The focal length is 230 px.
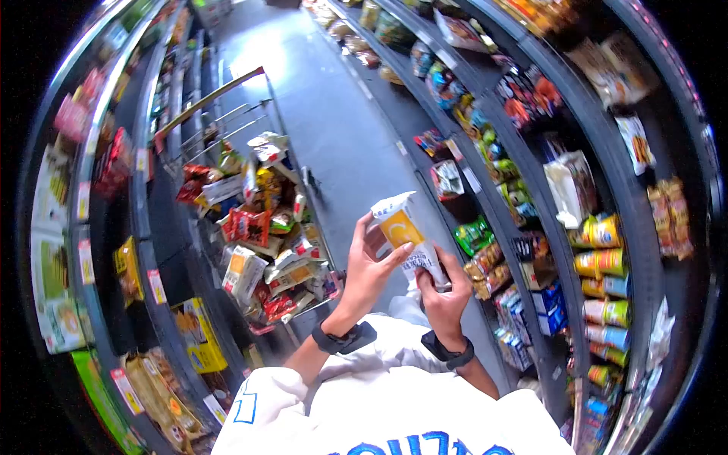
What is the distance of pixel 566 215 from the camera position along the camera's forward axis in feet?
1.735

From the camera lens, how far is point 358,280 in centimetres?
28.7

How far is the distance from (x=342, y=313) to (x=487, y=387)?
317 millimetres

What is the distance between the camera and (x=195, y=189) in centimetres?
59.9

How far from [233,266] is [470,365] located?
63.1 centimetres

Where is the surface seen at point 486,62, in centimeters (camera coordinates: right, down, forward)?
(44.5, -65.5, 64.4)

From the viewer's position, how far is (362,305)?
280 mm

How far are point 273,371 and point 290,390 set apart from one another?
4.0cm

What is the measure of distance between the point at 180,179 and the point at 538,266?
1.347 meters

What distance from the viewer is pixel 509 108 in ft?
1.954

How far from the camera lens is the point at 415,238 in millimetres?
292

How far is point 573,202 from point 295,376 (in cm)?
80.8

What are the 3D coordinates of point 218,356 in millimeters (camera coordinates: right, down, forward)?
(-534, 434, 585)

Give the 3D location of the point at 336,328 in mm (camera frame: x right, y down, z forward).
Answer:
(-47, 129, 287)

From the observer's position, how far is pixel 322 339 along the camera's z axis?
294 millimetres

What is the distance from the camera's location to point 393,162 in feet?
4.439

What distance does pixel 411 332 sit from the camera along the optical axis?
44.7cm
